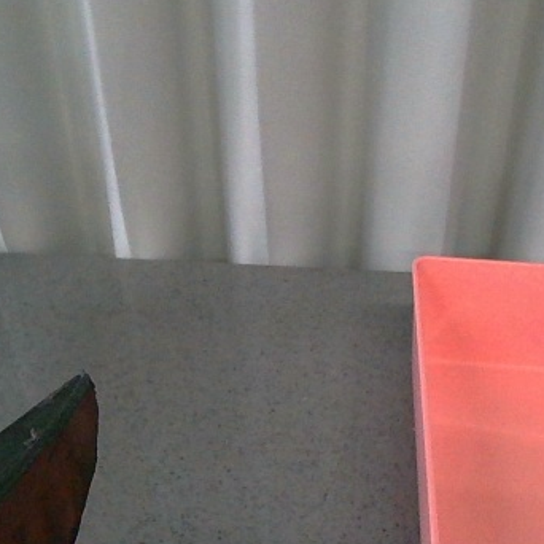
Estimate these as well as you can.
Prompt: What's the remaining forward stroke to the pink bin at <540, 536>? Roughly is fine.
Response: about 8 inches

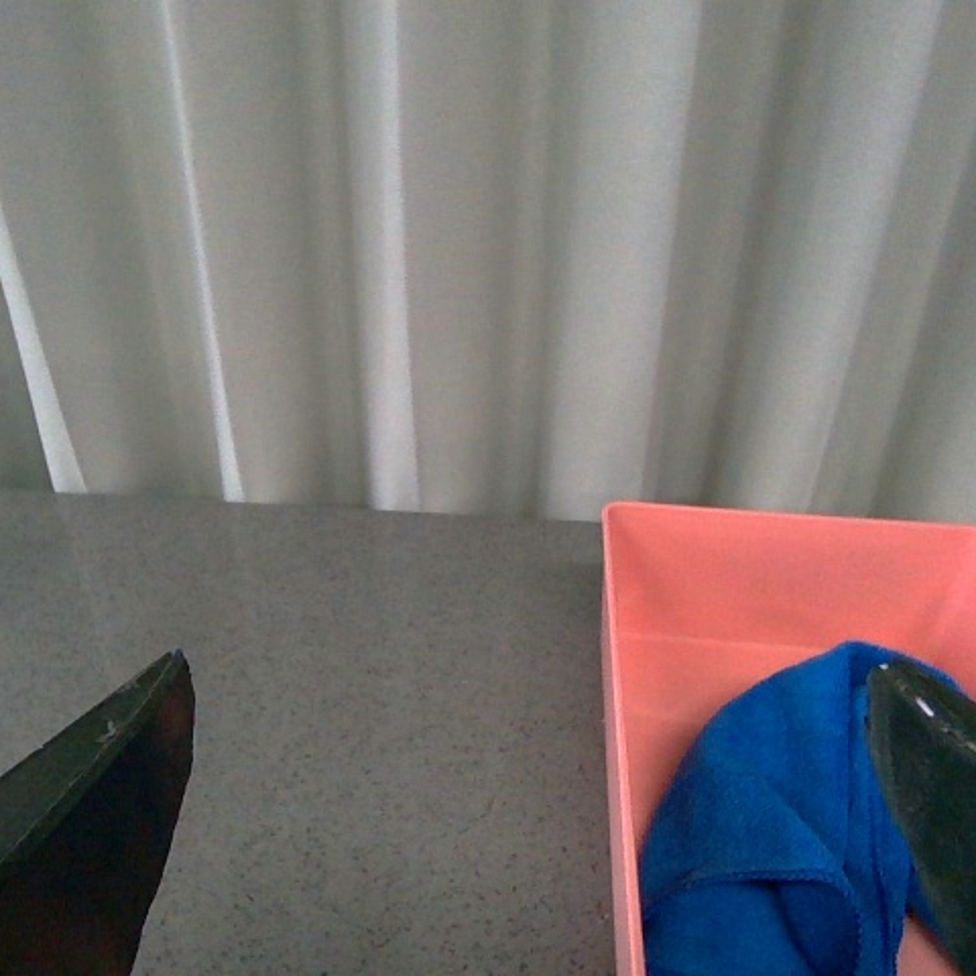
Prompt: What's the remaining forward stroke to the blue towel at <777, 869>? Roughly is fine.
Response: about 5 inches

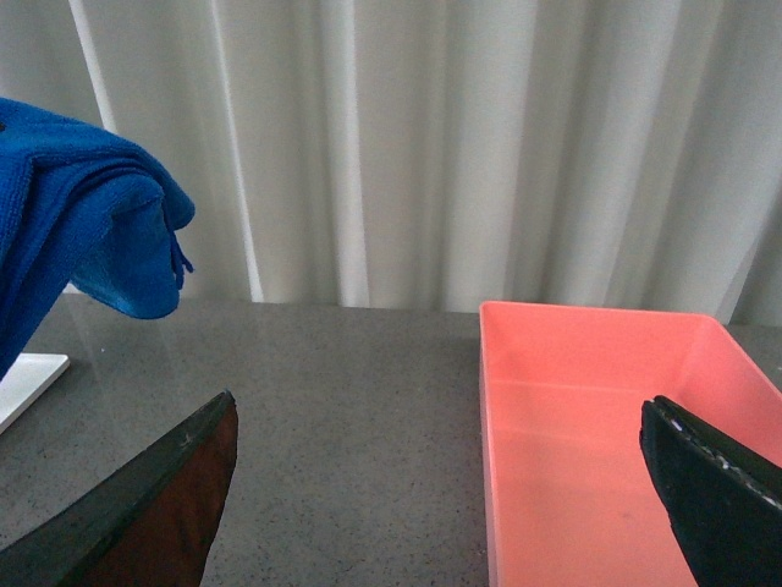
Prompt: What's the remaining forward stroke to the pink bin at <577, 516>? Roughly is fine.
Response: about 8 inches

